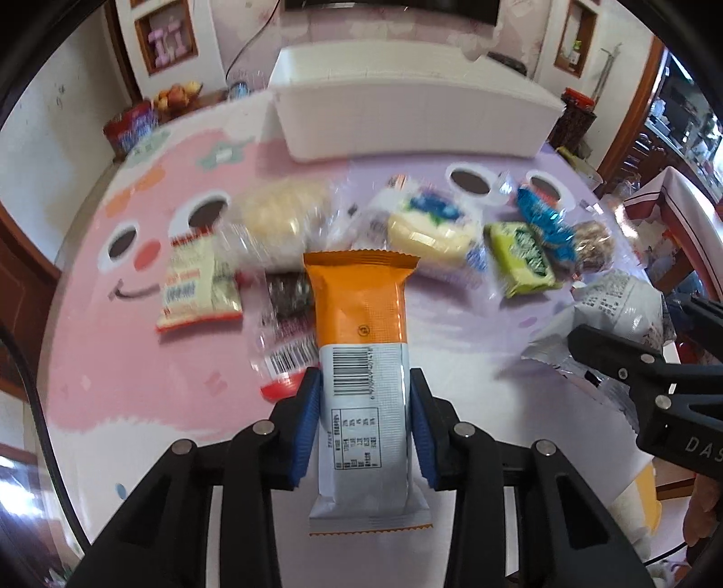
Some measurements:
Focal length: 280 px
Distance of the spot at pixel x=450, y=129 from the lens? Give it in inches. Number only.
9

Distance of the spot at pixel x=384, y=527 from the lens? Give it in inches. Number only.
3

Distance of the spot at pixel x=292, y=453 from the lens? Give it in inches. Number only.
3

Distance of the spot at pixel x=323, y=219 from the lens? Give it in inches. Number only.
7

